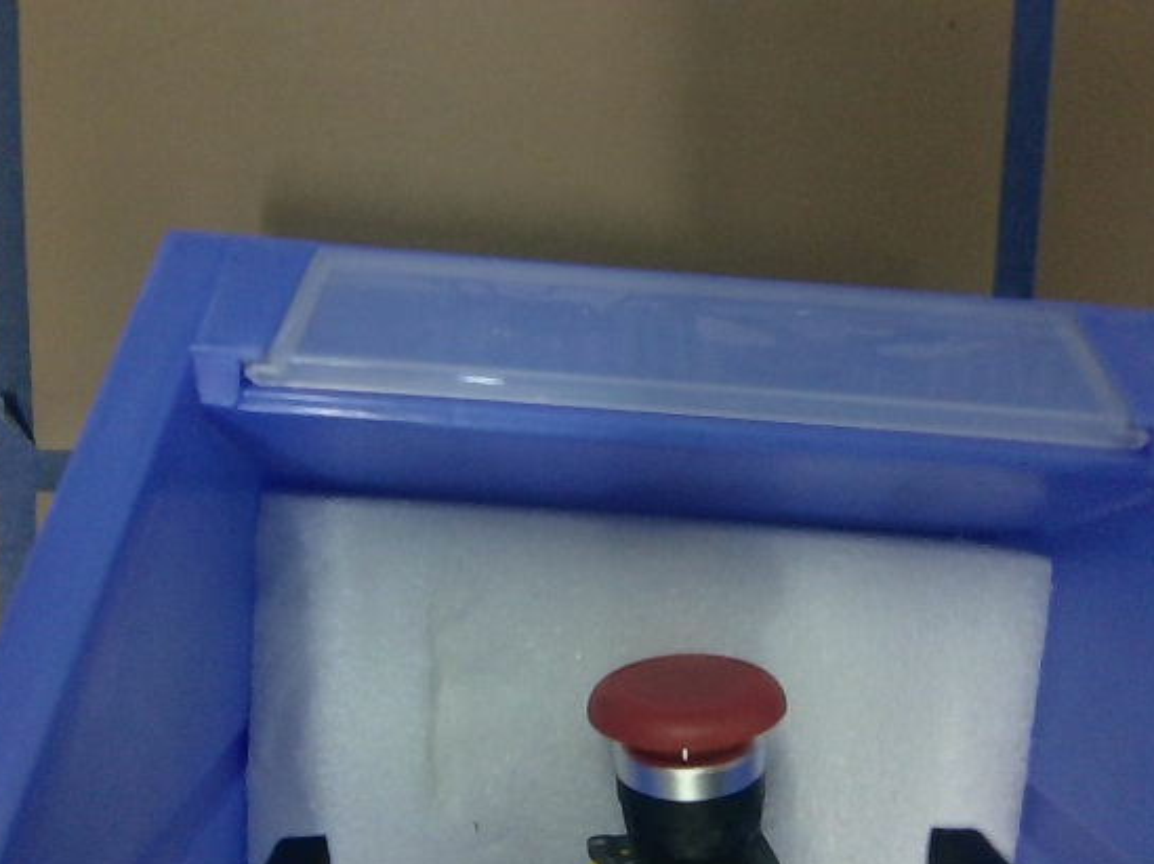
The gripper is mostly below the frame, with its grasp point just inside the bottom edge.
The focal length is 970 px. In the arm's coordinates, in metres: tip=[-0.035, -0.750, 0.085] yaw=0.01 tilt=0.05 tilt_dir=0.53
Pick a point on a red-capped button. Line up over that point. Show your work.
Red-capped button: at (682, 709)
Spot straight below the gripper: (593, 750)
Error right in the picture ≈ 0.014 m
Error up in the picture ≈ 0.018 m
Picture right, in the arm's axes = (cos(yaw), sin(yaw)) = (cos(0.01), sin(0.01)) = (1.000, 0.010)
Picture up, in the arm's axes = (-sin(yaw), cos(yaw)) = (-0.010, 1.000)
Move = error right × picture right + error up × picture up = 0.014 × (1.000, 0.010) + 0.018 × (-0.010, 1.000) = (0.014, 0.018) m
New position = tip + move = (-0.035, -0.750) + (0.014, 0.018) = (-0.021, -0.732) m
Distance to move = √(0.014² + 0.018²) = 0.023 m
Lined up before moving (within 0.02 m)? 0.023 ≥ 0.02, so no
